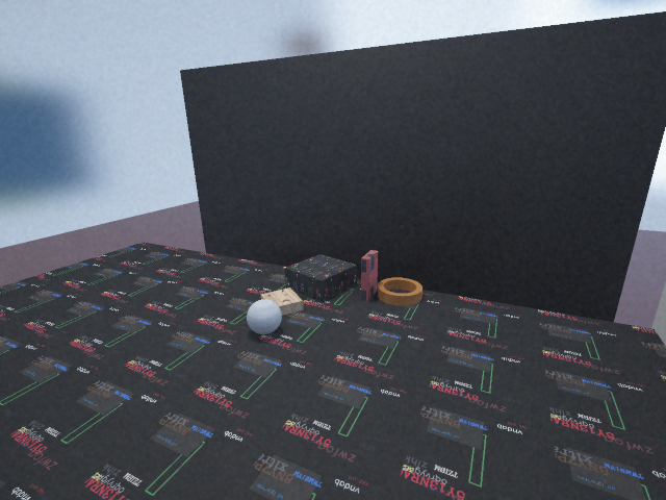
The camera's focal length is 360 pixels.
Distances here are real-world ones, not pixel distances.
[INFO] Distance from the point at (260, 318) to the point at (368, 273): 10 inches
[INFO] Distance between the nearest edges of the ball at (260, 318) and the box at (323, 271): 5 inches
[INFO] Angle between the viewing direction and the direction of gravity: 71°
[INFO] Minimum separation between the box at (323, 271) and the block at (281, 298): 1 inch
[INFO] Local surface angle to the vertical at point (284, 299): 87°
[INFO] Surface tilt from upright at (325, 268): 90°
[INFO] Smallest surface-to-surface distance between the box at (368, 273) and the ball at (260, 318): 8 inches
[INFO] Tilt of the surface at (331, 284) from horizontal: 90°
